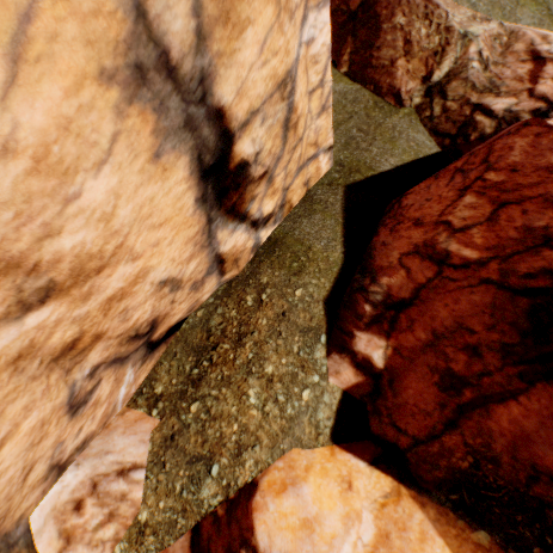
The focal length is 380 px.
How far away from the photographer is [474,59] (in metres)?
10.8

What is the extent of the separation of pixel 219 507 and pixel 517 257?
6.79m

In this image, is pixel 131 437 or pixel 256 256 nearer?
pixel 131 437

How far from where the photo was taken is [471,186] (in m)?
8.10

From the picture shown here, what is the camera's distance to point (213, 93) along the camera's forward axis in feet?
15.5

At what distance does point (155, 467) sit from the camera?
7.25 m

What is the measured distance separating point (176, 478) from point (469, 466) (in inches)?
198

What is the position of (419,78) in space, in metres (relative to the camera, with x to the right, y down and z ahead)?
(4.38, -6.09, 11.27)

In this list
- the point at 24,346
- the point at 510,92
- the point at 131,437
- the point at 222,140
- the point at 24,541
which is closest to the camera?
the point at 24,346

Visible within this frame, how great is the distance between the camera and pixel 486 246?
7.28 meters

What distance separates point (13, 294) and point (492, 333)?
7.27 metres

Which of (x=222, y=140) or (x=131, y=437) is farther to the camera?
(x=131, y=437)

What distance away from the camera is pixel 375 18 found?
37.7ft

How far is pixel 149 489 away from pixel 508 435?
6124 millimetres

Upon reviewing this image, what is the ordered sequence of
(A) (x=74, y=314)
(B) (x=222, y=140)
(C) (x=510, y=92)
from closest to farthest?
1. (A) (x=74, y=314)
2. (B) (x=222, y=140)
3. (C) (x=510, y=92)

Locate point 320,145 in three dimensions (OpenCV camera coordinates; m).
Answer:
(1.13, -3.41, 9.59)

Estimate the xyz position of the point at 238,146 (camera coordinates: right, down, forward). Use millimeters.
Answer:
(-629, -2138, 6039)

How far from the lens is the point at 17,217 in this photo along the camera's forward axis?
3.31 metres

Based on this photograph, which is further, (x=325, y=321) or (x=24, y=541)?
(x=325, y=321)

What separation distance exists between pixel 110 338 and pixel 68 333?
1.01 metres

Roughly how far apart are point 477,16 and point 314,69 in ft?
24.8

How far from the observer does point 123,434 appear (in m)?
7.45

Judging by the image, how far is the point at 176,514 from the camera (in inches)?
271
